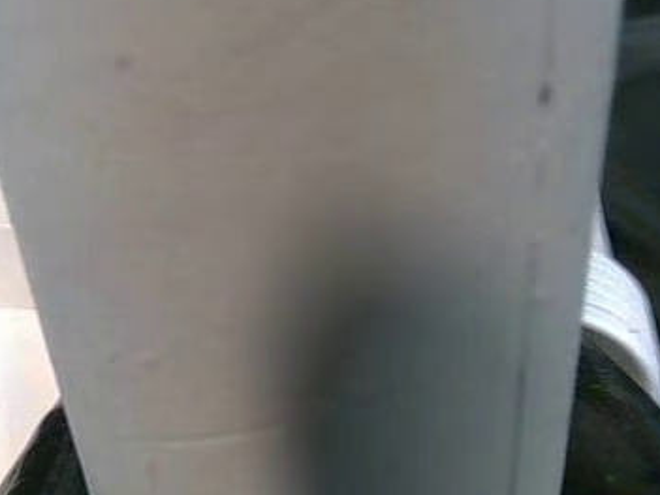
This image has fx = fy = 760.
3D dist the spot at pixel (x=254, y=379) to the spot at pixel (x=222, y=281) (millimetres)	7
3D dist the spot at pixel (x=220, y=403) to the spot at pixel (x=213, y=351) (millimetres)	4
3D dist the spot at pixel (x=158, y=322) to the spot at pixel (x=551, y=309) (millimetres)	28
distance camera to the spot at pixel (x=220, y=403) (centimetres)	5.2
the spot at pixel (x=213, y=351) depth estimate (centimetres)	5.2
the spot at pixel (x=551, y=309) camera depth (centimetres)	5.7
